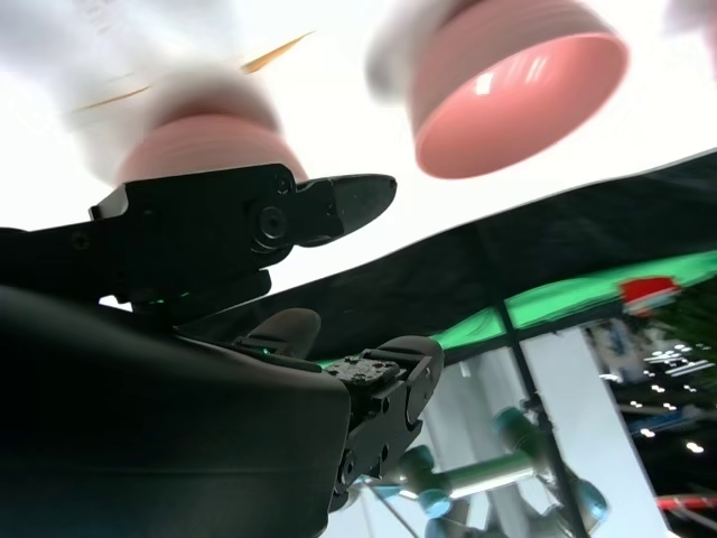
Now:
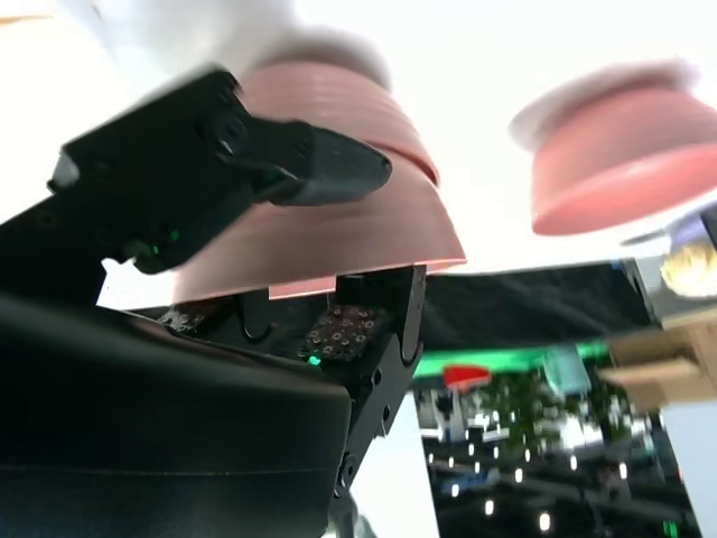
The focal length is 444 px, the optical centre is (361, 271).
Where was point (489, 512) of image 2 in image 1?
[697, 450]
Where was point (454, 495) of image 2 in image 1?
[648, 437]
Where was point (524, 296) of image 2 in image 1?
[701, 191]
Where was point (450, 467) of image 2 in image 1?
[637, 409]
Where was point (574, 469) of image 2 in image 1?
out of view
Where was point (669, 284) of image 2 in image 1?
out of view
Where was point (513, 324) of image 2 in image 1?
[693, 224]
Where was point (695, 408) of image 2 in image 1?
out of view
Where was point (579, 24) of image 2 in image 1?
out of view
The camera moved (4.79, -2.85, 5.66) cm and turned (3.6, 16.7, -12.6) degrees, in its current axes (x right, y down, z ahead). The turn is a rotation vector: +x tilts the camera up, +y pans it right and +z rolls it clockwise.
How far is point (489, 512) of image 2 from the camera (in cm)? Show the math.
Same point in image 1: (697, 450)
Lens distortion: small
Corrected for the turn = (697, 450) rotated by (-3.6, -16.7, 12.6) degrees = (492, 504)
Parallax in y = 504 - 512 = -8 px, too small to triangulate
Depth by eye ≈ 495.2 cm
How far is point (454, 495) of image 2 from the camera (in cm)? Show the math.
Same point in image 1: (648, 437)
Lens distortion: small
Corrected for the turn = (648, 437) rotated by (-3.6, -16.7, 12.6) degrees = (456, 488)
Parallax in y = 488 - 495 = -7 px, too small to triangulate
Depth by eye ≈ 499.8 cm
